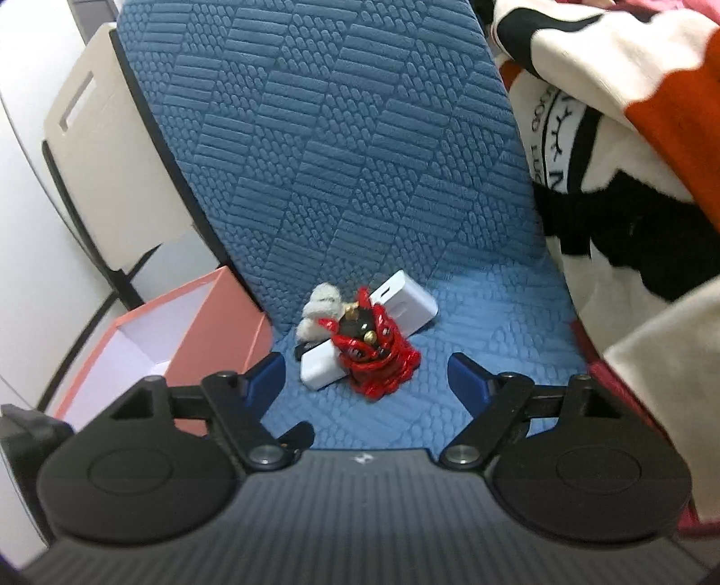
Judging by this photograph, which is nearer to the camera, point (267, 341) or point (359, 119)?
point (359, 119)

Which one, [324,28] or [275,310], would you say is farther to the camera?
[275,310]

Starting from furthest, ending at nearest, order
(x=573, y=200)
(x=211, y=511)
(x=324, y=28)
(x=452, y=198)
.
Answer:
(x=452, y=198), (x=324, y=28), (x=573, y=200), (x=211, y=511)

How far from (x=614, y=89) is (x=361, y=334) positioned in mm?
250

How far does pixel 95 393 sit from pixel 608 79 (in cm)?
70.4

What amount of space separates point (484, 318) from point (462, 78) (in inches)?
9.02

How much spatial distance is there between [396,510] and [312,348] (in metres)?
0.351

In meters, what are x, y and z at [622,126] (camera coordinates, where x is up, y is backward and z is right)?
(0.098, -0.154, 0.167)

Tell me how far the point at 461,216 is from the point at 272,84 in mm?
233

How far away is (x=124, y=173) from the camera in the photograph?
1.231 ft

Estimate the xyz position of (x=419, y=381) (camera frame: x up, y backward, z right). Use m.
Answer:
(-0.094, -0.294, 0.049)

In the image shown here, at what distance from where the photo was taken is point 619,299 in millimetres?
177

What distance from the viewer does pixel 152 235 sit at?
43.2cm

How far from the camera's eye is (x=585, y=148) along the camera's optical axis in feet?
0.679

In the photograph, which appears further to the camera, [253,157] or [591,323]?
[253,157]

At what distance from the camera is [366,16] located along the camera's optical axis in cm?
23.5

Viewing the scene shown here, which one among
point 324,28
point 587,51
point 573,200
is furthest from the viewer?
point 324,28

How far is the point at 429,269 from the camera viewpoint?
14.79 inches

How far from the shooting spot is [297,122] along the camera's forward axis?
0.302 metres

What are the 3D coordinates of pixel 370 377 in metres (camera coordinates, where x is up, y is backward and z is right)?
(-0.087, -0.289, 0.005)

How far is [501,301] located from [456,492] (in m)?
0.303

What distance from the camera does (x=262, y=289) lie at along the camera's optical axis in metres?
0.407

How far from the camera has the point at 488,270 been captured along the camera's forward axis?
1.190ft
